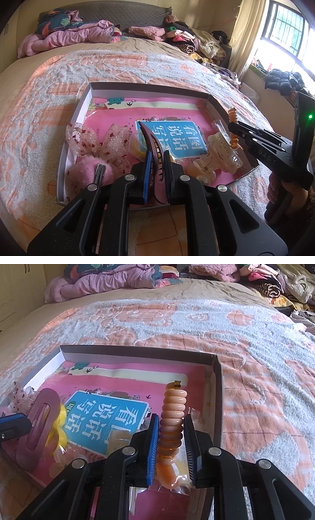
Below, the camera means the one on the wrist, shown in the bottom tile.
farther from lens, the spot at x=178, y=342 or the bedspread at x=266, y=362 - the spot at x=178, y=342
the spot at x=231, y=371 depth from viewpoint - 241 mm
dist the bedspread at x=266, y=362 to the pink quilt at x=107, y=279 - 1232 mm
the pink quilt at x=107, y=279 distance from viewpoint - 998 mm
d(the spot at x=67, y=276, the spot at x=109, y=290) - 503 mm
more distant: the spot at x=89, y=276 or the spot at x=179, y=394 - the spot at x=89, y=276
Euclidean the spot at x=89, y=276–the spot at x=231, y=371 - 1344 mm
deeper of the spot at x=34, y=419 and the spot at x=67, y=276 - the spot at x=67, y=276
